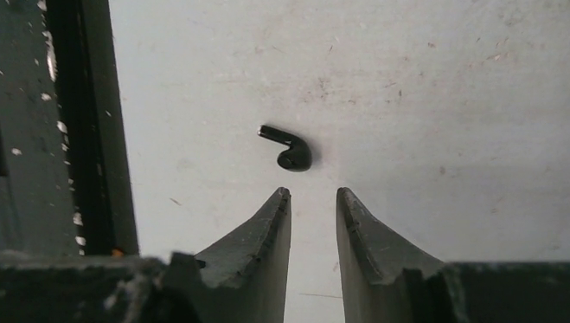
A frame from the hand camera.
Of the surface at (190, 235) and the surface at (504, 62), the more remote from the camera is the surface at (190, 235).
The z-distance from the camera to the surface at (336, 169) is 19 centimeters.
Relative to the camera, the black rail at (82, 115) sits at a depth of 22 centimeters.
